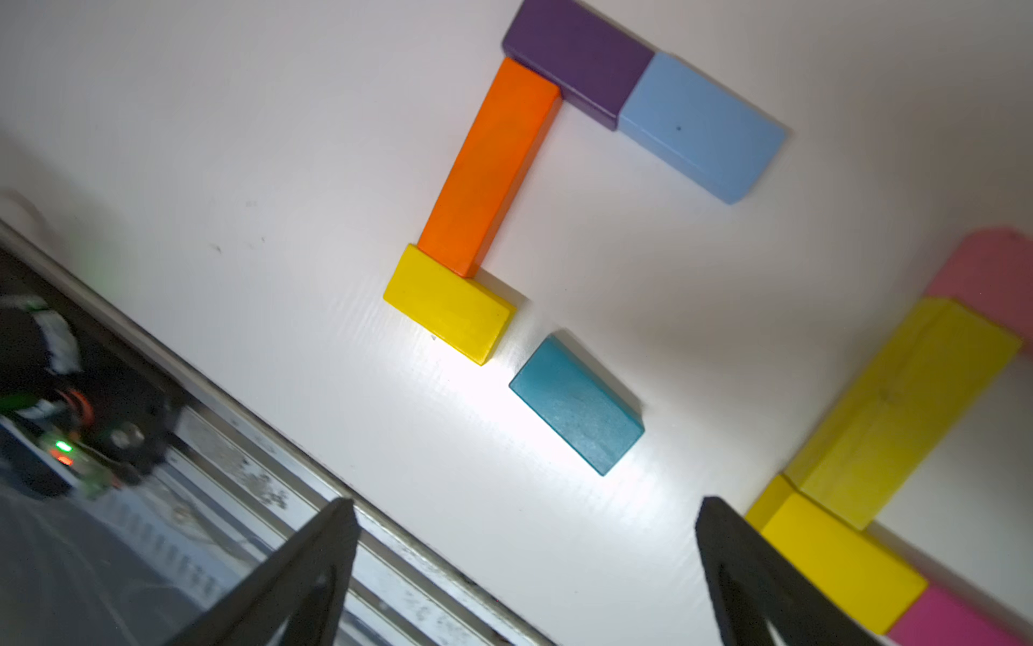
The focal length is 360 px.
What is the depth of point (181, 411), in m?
0.229
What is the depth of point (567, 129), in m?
0.172
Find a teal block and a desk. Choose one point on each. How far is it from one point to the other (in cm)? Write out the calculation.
Teal block: pixel (576, 405), depth ≈ 16.8 cm
Desk: pixel (252, 140), depth ≈ 20.0 cm
Difference in the image plane ≈ 21.8 cm
Depth difference = 20.0 − 16.8 = 3.2 cm
Distance = √(difference in the image plane² + depth difference²) = √(21.8² + 3.2²) = 22.0 cm
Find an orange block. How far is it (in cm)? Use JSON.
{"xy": [488, 167], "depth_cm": 16.7}
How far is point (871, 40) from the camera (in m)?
0.151
